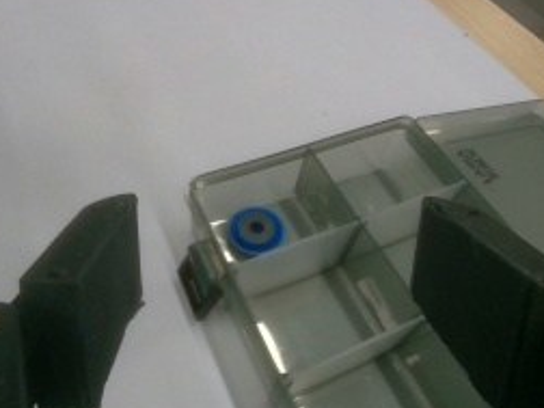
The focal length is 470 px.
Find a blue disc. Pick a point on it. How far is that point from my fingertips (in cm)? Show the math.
Where the fingertips would meet: pixel (271, 221), depth ≈ 11.2 cm
Blue disc: pixel (255, 223), depth ≈ 24.7 cm
Ahead = object depth - fingertip depth = 24.7 - 11.2 = 13.5 cm
Right of the fingertips ≈ 0.2 cm
Down from the fingertips ≈ 0.9 cm
Straight-line distance = √(ahead² + right² + down²) = √(13.5² + 0.2² + 0.9²) = 13.5 cm
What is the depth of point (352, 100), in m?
0.325
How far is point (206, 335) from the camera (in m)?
0.216
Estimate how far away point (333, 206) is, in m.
0.231
